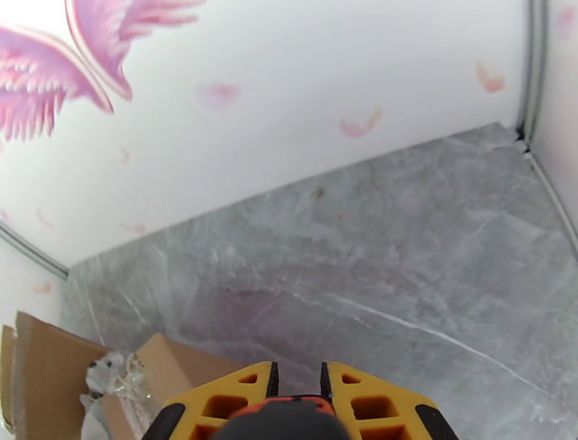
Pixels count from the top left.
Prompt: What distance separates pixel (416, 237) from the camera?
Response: 38.3 centimeters

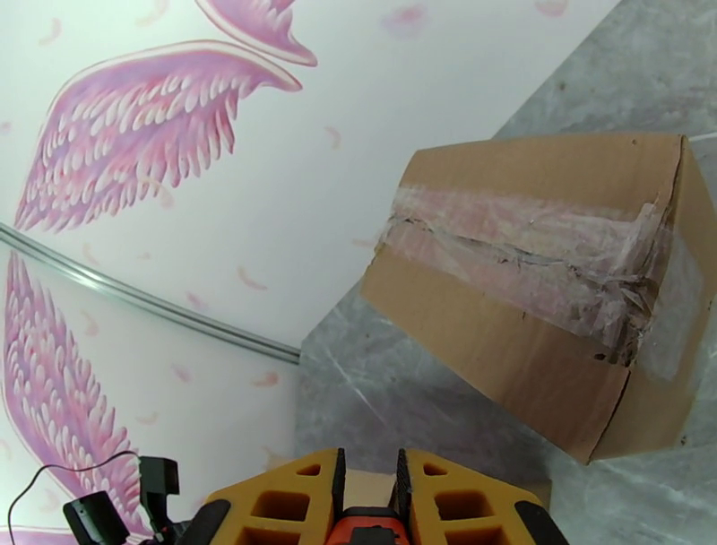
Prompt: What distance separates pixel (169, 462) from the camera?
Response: 31.7 centimeters

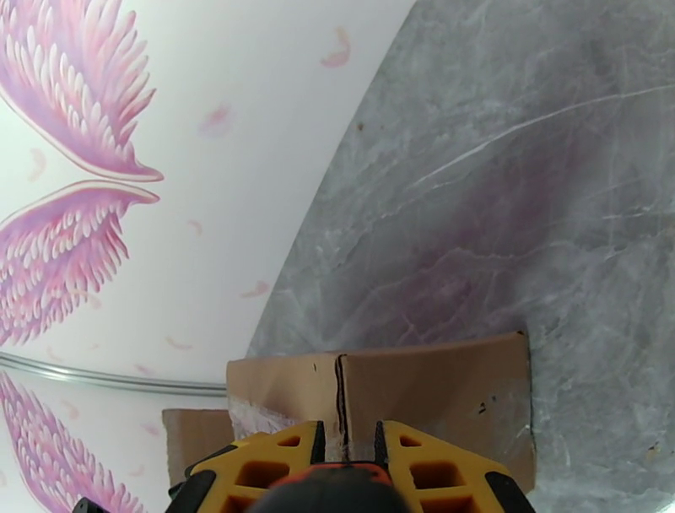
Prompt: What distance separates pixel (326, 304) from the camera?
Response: 53.0 centimeters

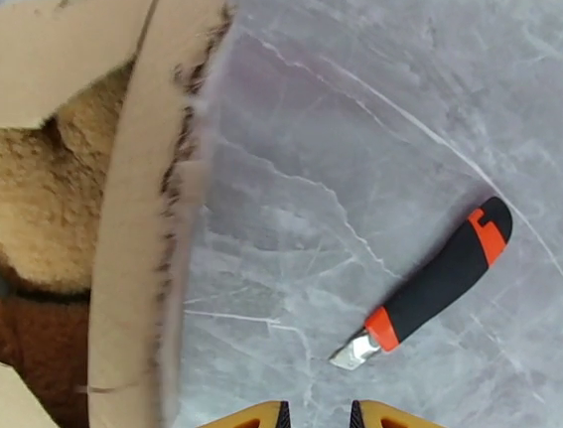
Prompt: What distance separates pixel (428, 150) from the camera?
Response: 31.7 centimeters

